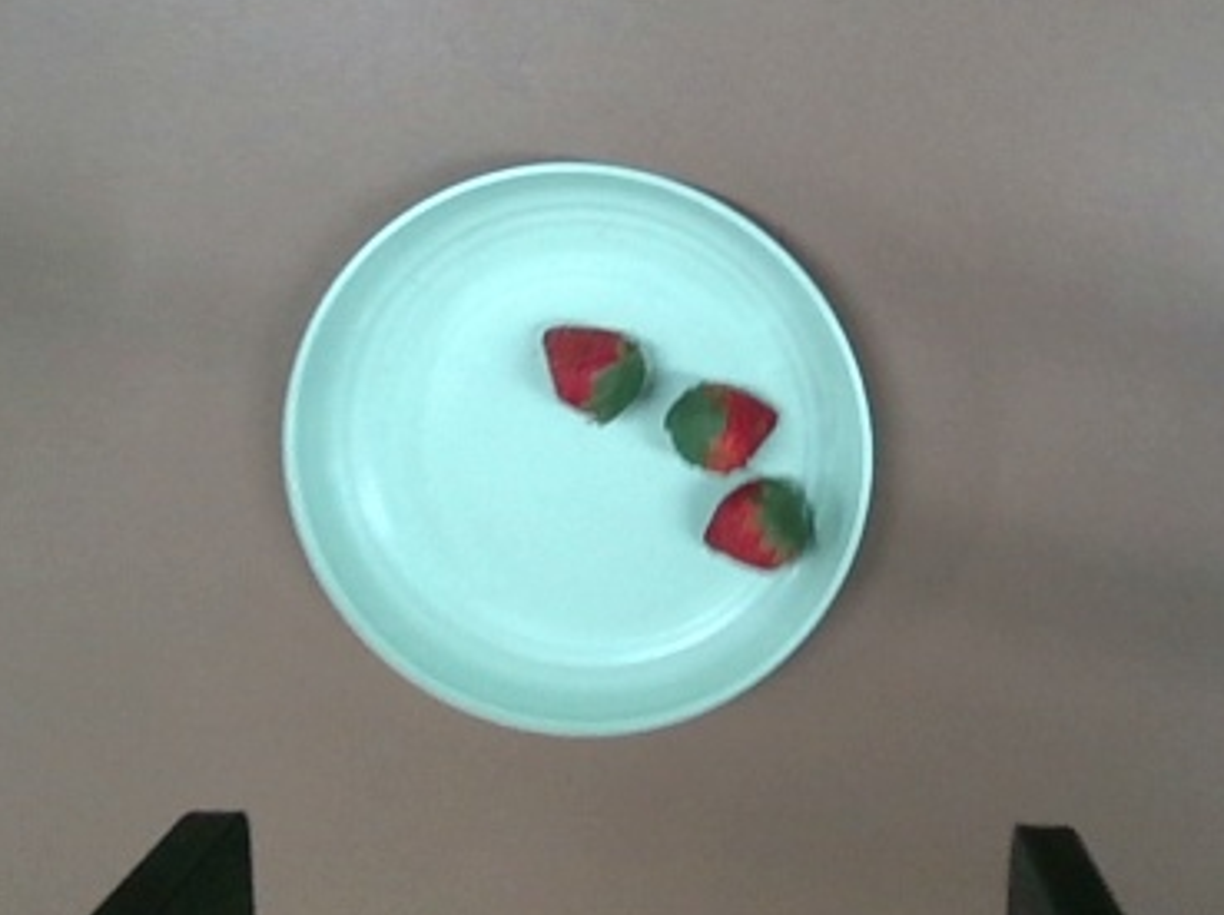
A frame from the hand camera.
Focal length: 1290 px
### What's the camera depth reading for the small red strawberry at (x=721, y=422), in centimetres? A rough figure will do.
~43 cm

### What is the distance between the camera and the mint-green plate, in centimetres? A rough figure will do.
~46 cm

### To pick up the mint-green plate, how wide is it across, in centimetres? A rough figure will do.
~20 cm

### will need to grip the small red strawberry at (x=721, y=422), how wide is it
Give it in centimetres. A rough figure will do.
~3 cm

### Any idea how far the small red strawberry at (x=721, y=422) is from the mint-green plate at (x=509, y=545), in centimetres? A rough figure will do.
~10 cm

